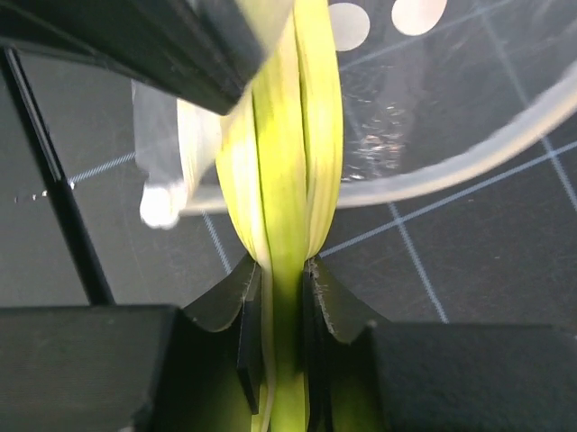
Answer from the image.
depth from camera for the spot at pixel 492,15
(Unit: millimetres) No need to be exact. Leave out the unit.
228
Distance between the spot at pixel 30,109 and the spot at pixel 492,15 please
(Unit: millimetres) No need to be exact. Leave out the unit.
305
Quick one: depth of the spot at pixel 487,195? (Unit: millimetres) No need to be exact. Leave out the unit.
219
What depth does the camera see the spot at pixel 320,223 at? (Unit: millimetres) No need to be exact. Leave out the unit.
129
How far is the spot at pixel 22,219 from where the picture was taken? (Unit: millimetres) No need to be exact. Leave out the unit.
216
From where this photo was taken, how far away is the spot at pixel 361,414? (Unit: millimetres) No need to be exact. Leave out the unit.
38
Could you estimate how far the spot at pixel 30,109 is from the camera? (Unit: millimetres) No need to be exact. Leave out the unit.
223
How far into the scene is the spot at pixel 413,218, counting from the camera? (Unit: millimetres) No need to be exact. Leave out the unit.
218
